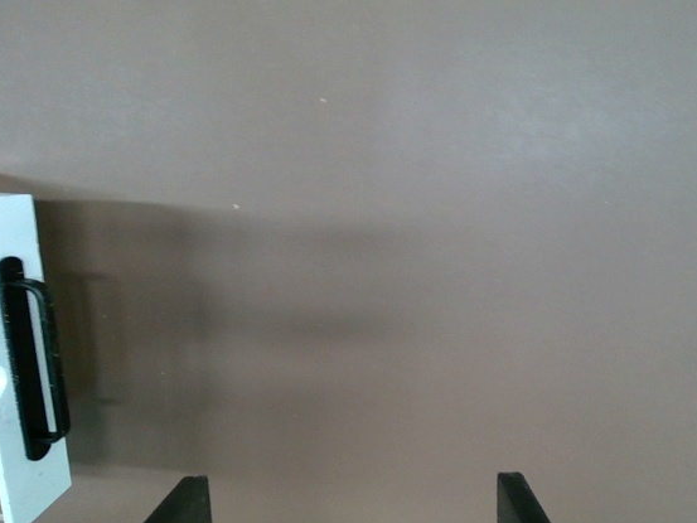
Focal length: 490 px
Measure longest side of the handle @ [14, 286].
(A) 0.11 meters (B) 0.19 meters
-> B
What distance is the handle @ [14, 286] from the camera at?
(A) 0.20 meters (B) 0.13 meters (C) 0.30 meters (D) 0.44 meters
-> D
